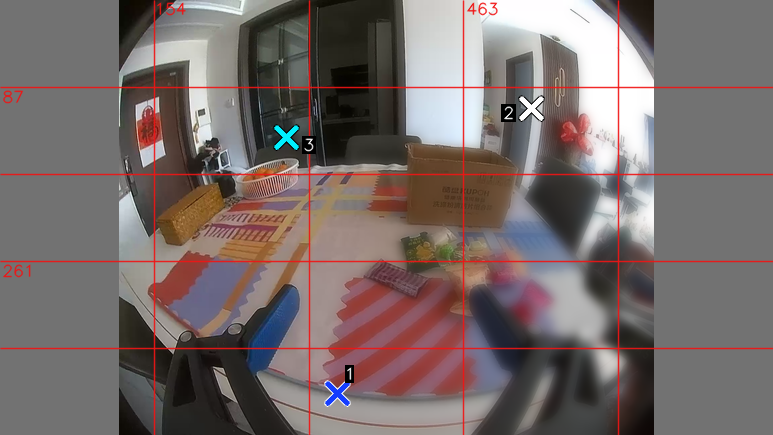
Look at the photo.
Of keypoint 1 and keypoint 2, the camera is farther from keypoint 2.
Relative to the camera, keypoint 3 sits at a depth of 169cm.
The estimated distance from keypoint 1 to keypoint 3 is 206cm.
